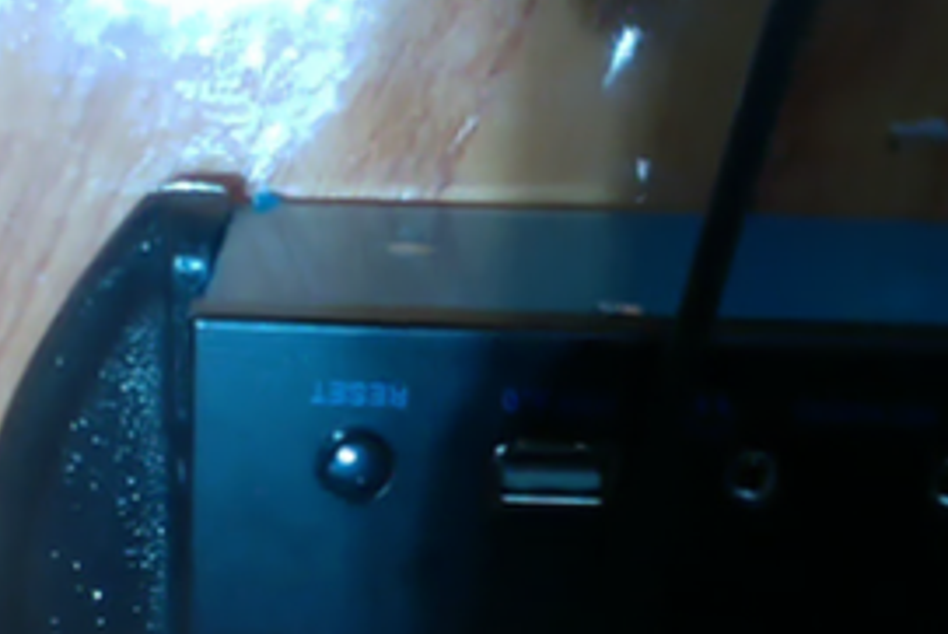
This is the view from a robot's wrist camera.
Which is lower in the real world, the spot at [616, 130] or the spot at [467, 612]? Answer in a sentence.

It's the spot at [616, 130].

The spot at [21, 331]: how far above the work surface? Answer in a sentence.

Its height is 0.0 inches.

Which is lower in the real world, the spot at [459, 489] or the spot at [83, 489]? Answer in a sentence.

It's the spot at [83, 489].

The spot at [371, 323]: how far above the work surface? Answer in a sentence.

It's 3.1 inches up.

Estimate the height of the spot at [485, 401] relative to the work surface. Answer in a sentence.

Its height is 3.1 inches.

